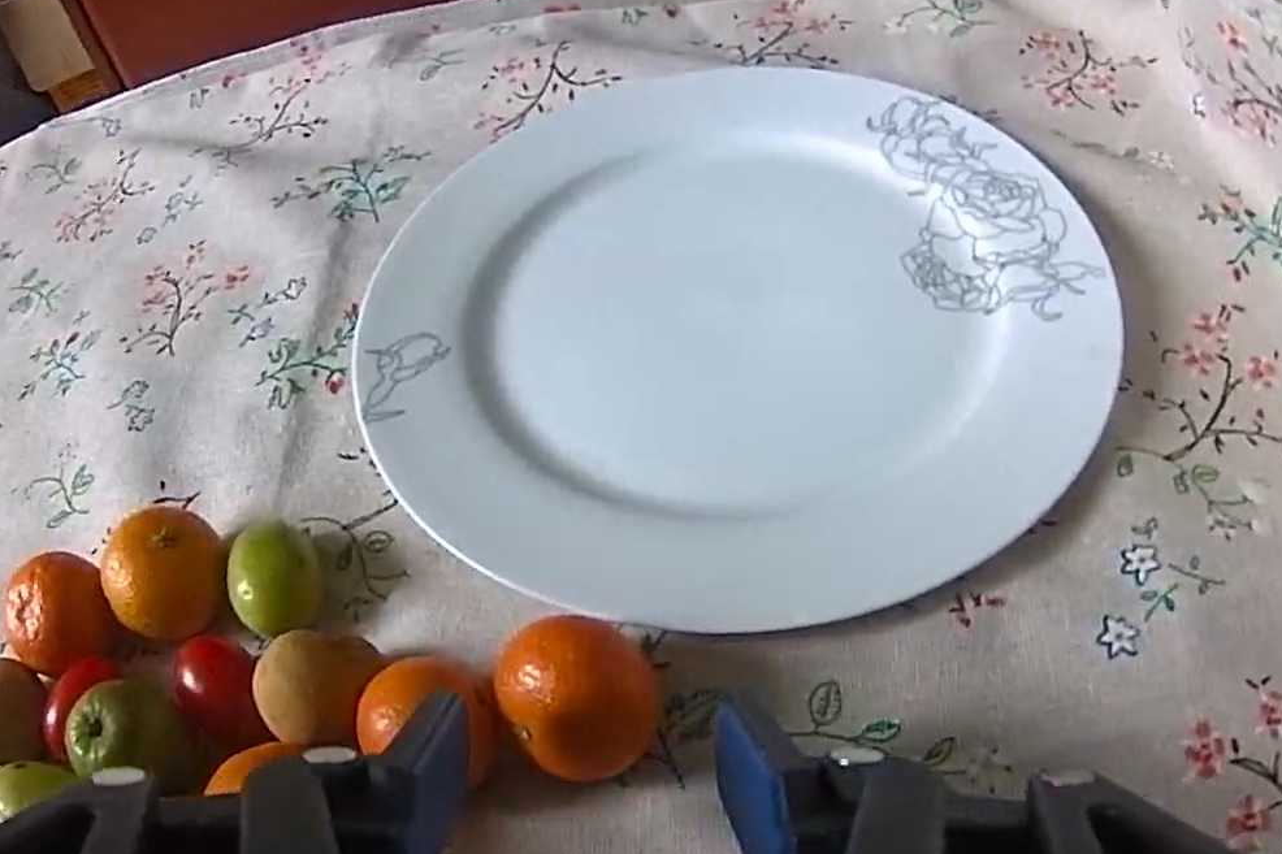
**Question:** In terms of actual size, which is smaller: the white plate seen at (720, 347) or the small orange seen at (576, 693)?
**Answer:** The small orange

**Question:** Relative to the small orange seen at (576, 693), where is the white plate seen at (720, 347) along the camera's left/right, up/down and forward/back axes?
**Answer:** Right 3.7 cm, up 7.4 cm and forward 7.4 cm

**Question:** what sideways direction should the green fruit seen at (273, 564) move in to be centred in the image horizontally?
**Answer:** Right

